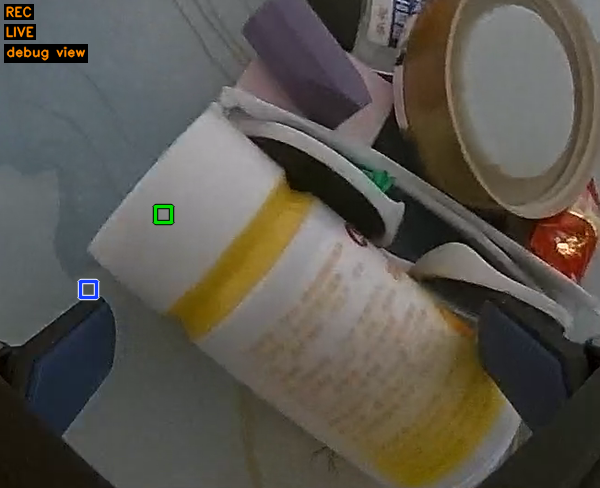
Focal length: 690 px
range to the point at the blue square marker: 172 mm
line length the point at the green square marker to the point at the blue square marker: 47 mm
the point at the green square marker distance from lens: 138 mm
